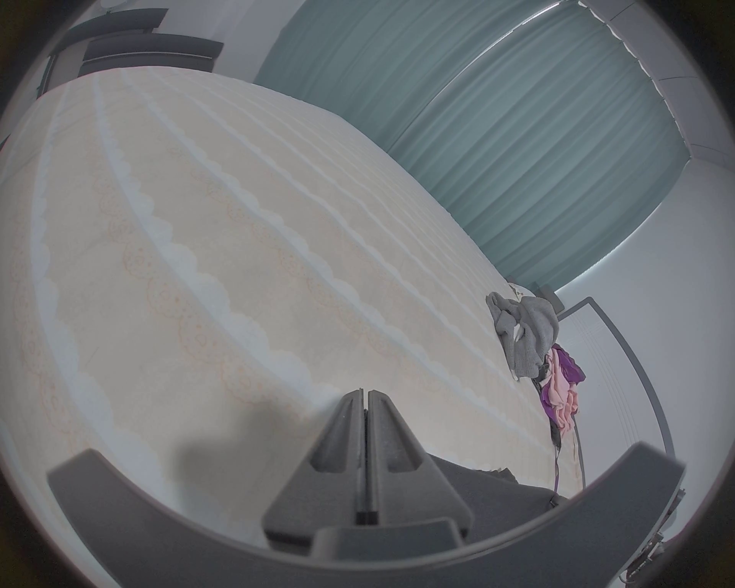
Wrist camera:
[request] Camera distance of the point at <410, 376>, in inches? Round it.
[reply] about 6 in
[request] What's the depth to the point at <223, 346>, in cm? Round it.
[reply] about 8 cm
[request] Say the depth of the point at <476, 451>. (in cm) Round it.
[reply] about 14 cm
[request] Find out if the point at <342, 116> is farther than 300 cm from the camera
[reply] nope
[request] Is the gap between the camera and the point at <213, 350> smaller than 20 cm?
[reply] yep
